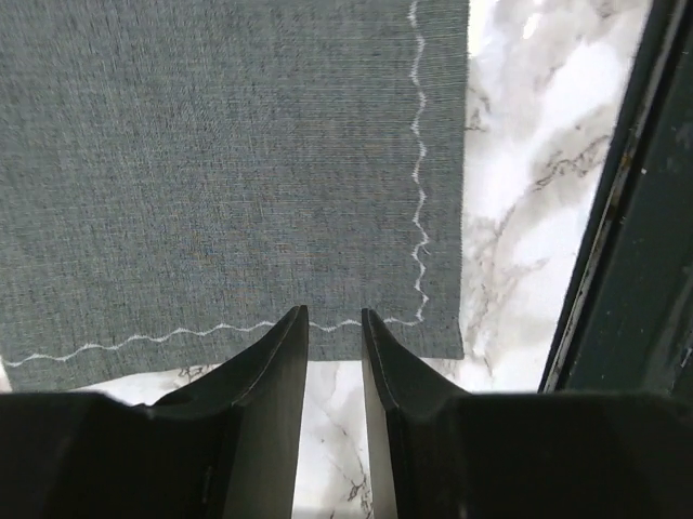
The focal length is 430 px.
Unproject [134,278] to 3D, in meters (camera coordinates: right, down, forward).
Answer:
(-0.112, 0.007, 0.220)

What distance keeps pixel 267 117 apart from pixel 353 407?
0.550ft

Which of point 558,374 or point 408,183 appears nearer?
point 408,183

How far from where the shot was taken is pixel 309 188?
20.5 centimetres

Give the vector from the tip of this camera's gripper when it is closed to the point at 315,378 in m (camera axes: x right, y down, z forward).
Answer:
(-0.013, 0.047, 0.095)

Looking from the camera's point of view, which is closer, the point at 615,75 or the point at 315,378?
the point at 615,75

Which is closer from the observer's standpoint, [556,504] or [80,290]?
[556,504]

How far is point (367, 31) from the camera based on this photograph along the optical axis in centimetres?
18.2

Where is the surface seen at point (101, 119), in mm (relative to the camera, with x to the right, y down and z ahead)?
(-115, -67, 194)

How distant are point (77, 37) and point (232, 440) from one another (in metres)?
0.20

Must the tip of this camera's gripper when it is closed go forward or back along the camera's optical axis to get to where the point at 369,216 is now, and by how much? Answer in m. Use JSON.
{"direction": "forward", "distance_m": 0.061}

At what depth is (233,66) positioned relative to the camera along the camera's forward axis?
0.19 m

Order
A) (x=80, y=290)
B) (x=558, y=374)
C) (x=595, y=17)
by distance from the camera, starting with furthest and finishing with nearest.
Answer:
(x=558, y=374) > (x=80, y=290) > (x=595, y=17)

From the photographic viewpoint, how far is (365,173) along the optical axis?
0.20 m

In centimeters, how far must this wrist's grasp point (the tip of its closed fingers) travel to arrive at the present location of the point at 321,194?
7.8

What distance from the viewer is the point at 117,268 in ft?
0.72

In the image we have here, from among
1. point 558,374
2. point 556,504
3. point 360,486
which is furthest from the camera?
point 360,486

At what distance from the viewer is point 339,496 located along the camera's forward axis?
275 millimetres

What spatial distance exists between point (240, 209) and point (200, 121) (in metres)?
0.04

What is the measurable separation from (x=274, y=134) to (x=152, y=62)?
0.06 metres

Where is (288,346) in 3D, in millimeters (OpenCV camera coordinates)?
(-15, 21, 108)

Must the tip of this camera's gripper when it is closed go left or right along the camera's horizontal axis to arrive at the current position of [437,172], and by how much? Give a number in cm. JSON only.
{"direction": "right", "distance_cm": 4.9}

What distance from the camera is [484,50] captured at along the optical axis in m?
0.19

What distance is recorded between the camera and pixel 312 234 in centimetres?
21.3

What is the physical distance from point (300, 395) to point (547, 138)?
0.17 m

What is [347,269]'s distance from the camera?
0.719 feet

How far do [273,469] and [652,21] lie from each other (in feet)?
0.77
